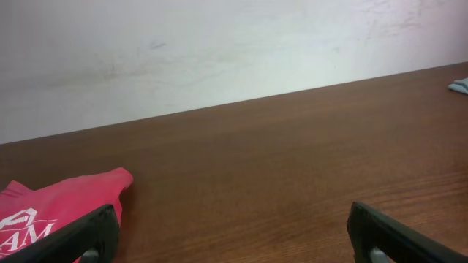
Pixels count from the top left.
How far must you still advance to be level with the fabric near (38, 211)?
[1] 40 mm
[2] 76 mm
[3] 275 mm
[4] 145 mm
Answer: 4
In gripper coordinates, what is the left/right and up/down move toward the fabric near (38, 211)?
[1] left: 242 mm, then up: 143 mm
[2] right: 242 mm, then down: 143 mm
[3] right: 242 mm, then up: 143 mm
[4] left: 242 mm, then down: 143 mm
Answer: 4
